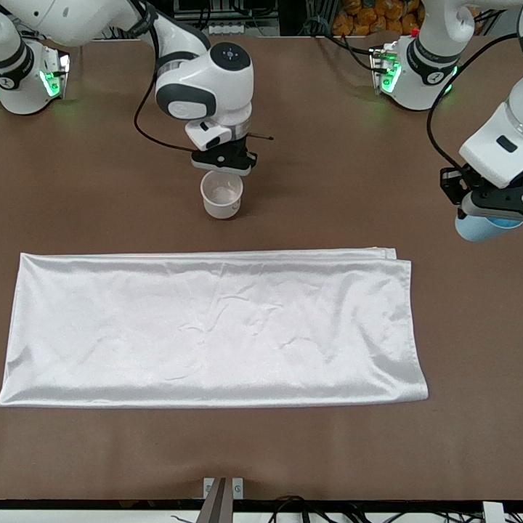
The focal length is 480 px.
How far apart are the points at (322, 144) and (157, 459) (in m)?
0.841
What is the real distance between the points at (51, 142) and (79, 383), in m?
0.623
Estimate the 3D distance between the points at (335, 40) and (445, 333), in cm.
83.6
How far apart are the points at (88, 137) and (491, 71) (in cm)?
109.0
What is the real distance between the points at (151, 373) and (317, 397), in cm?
35.4
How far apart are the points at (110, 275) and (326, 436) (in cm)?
58.7
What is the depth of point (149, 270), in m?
1.105
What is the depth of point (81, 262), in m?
1.108
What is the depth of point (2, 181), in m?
1.207
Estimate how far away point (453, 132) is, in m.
1.228
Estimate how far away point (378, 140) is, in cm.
121.9
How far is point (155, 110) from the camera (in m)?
1.263
